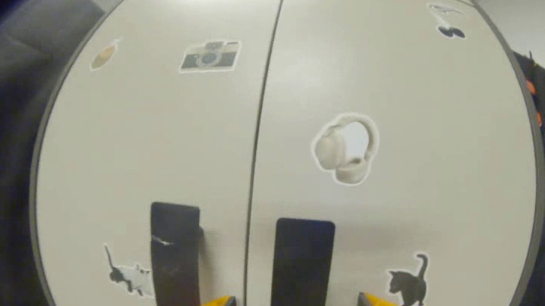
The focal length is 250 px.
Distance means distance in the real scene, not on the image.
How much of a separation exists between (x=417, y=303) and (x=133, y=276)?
0.231 metres

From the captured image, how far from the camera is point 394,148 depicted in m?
0.156

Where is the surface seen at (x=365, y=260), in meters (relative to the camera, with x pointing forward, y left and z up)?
(0.140, -0.063, -0.081)

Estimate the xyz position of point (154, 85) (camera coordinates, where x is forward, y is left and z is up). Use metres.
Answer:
(0.186, 0.102, 0.070)

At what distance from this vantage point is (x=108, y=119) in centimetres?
18.4

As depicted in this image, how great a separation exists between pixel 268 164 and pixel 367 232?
0.085m

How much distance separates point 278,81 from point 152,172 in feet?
0.395

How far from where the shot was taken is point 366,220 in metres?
0.146

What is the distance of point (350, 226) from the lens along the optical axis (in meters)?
0.146

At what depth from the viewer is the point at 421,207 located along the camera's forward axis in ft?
0.472

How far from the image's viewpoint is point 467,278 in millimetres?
123

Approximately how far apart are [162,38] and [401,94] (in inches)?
8.86

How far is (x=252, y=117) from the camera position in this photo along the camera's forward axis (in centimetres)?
17.0

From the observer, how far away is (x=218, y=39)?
192 millimetres

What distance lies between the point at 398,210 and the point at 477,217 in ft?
0.250

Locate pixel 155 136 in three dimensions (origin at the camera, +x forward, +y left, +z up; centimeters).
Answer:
(17.4, 9.1, 1.8)

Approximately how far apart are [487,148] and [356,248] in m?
0.152

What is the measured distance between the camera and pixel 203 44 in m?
0.192
